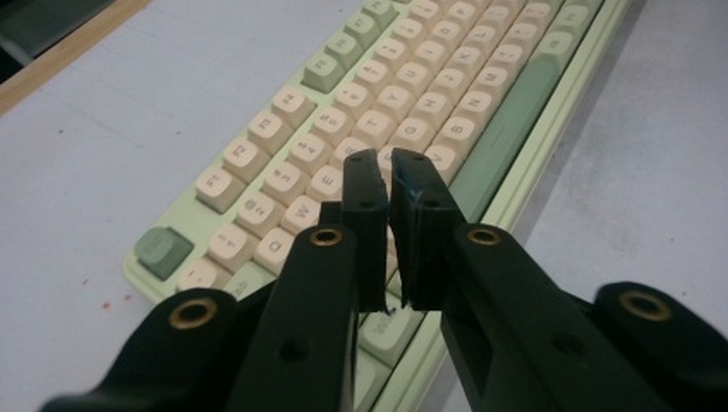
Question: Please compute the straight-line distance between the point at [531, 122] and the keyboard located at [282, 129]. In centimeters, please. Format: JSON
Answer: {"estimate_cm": 12.0}

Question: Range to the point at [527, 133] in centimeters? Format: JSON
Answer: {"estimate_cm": 17.7}

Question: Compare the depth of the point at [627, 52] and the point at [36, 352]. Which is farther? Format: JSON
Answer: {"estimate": "point at [627, 52]"}

